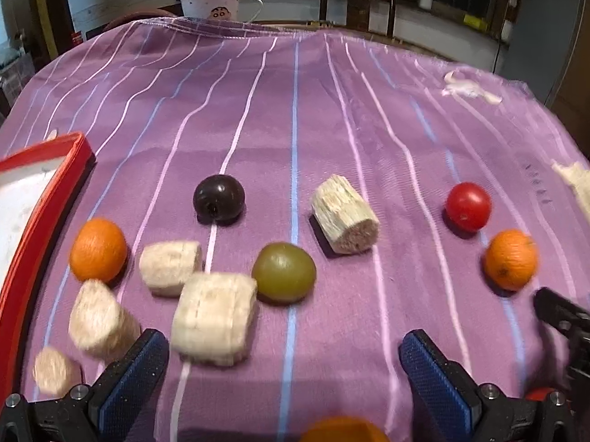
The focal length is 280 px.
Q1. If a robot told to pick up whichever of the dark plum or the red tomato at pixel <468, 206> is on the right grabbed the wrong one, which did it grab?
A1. the dark plum

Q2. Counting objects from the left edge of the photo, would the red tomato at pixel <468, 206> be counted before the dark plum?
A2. no

